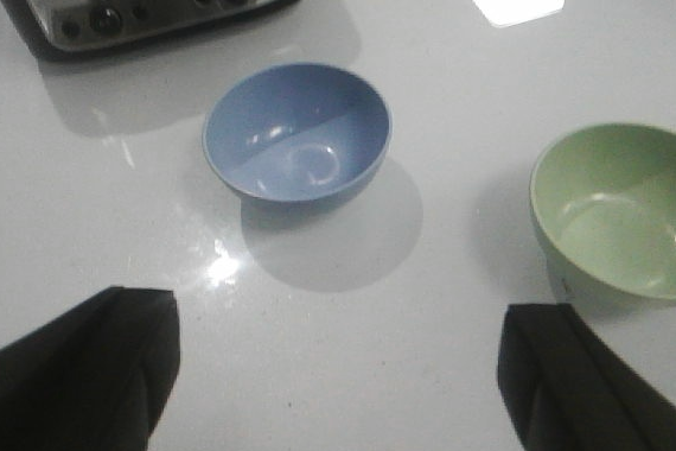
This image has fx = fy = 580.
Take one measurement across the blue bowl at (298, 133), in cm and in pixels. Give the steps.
Physical size: about 13.1 cm
Edges: (204, 133), (389, 133)
Size in pixels = 389 - 204 = 185 px
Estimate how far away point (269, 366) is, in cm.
36.9
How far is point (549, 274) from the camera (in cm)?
39.4
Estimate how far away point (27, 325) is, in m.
0.393
